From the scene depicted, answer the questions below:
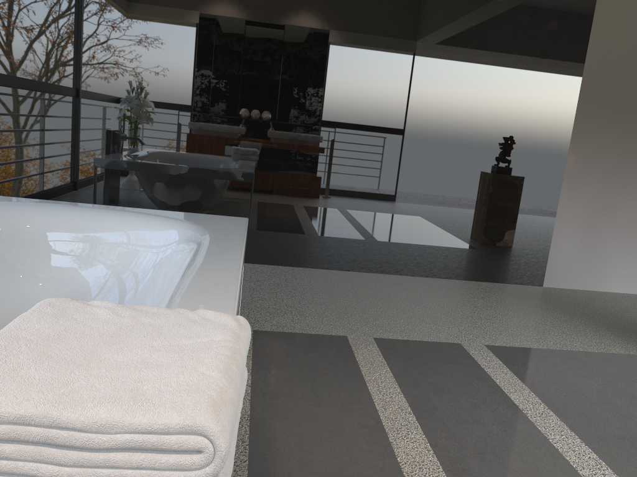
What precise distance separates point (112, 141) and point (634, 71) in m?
3.45

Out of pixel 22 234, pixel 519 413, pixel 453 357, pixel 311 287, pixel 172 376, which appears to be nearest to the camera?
pixel 172 376

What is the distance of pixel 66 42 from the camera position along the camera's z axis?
130 inches

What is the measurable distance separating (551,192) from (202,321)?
139 inches

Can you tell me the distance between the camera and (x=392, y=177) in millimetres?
3664

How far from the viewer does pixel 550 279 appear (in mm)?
3923

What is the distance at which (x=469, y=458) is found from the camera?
165cm

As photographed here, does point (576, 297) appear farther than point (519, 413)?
Yes

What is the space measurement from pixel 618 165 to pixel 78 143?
3579 millimetres

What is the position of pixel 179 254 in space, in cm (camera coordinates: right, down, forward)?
(-51, 8, 202)

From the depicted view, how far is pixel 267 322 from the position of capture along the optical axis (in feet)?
8.58

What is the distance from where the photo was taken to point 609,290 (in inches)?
157

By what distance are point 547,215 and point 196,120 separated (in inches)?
96.7

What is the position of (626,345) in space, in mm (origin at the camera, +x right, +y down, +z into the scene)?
(1590, 580, 2851)

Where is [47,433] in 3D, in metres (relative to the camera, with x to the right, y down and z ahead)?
(-0.26, 0.19, 0.52)

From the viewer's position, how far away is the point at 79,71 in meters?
3.34

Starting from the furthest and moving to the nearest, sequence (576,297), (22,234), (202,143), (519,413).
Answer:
(576,297), (202,143), (22,234), (519,413)

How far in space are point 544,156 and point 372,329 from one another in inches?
76.1

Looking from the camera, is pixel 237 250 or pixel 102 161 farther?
pixel 102 161

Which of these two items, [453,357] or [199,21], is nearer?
[453,357]

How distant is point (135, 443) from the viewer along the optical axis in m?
0.52

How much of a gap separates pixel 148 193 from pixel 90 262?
1.40 metres

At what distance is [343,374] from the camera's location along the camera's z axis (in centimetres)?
213
